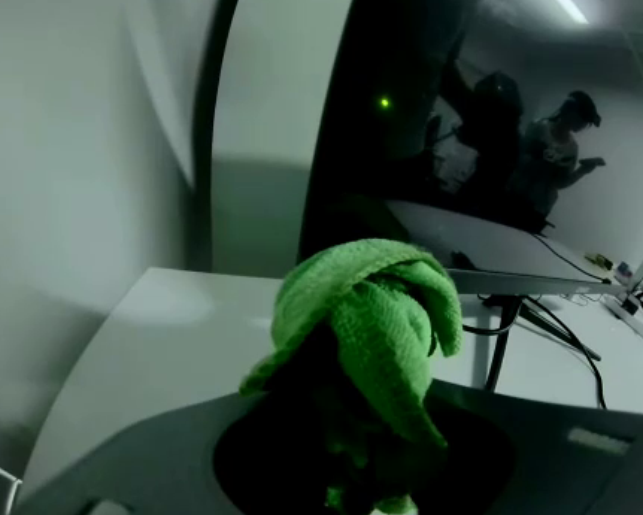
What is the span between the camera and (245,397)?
0.080 metres

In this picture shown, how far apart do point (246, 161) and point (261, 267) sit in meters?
0.198

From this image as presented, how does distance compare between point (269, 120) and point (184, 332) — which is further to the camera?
point (269, 120)

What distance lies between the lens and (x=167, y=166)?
27.4cm

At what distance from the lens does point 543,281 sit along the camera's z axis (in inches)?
6.02

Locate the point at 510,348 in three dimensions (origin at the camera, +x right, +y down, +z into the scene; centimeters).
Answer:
(25.8, 12.8, 23.3)

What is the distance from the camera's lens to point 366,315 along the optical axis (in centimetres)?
7.7

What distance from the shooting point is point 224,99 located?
30.8 cm

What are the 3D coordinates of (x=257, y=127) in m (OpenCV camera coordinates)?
(-0.107, -0.207, 0.335)

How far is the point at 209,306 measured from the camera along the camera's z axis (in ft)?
0.830

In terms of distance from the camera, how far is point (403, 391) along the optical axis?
2.64 inches

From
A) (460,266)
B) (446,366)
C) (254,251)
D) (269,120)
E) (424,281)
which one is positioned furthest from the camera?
(254,251)

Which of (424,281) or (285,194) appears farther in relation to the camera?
(285,194)

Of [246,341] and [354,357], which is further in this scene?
[246,341]

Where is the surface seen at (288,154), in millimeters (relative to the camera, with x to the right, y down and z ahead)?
(-57, -170, 359)

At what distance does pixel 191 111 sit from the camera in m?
0.295

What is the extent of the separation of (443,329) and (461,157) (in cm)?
8.4

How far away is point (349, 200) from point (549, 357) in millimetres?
385

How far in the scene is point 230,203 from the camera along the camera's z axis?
38.5 cm

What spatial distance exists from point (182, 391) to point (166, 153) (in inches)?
11.07

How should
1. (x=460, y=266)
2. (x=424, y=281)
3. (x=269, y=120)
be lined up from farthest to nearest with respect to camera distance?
1. (x=269, y=120)
2. (x=460, y=266)
3. (x=424, y=281)

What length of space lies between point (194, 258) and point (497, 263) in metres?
0.456
